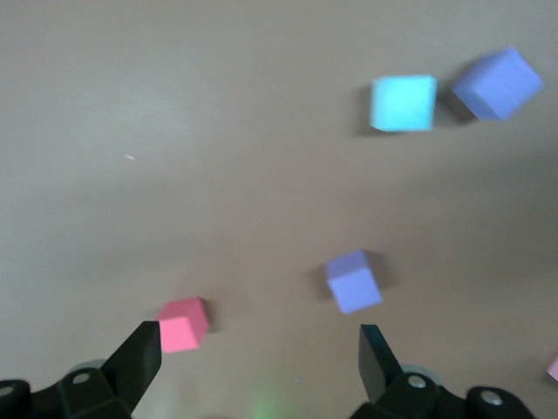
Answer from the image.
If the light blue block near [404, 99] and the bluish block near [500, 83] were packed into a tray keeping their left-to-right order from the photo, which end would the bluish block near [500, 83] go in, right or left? right
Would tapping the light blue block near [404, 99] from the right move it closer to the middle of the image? yes
